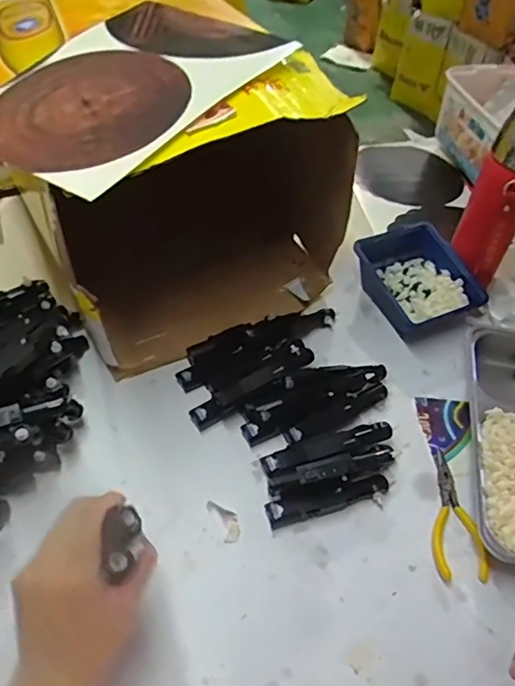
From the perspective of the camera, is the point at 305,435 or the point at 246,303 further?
the point at 246,303

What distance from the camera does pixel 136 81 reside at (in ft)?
1.602

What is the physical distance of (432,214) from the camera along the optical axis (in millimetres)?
798

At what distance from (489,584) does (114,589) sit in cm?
31.3

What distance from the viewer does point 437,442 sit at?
1.752 feet

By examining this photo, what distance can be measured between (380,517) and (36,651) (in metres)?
0.300

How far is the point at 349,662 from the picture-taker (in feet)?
1.369

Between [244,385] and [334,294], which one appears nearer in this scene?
[244,385]

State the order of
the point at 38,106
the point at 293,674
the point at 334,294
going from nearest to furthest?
1. the point at 293,674
2. the point at 38,106
3. the point at 334,294

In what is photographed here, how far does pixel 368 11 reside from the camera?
226.8 cm

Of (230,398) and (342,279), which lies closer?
(230,398)

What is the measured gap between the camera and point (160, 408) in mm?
564

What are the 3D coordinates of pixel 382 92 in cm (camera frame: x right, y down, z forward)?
(53.5, -106.1, 227.3)

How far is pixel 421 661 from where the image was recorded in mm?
418

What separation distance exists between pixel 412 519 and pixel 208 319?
1.064 ft

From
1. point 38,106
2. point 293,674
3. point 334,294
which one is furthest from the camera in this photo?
point 334,294

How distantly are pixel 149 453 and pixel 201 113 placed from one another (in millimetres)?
316

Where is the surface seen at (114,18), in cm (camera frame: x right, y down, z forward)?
(-14.6, -33.3, 57.1)

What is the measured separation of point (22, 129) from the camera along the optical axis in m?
0.472

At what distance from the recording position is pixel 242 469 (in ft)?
1.718

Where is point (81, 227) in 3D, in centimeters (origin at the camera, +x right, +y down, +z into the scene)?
(-18.5, -12.1, 58.2)

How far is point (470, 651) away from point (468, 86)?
2.467 ft

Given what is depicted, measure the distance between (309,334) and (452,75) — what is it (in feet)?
1.604
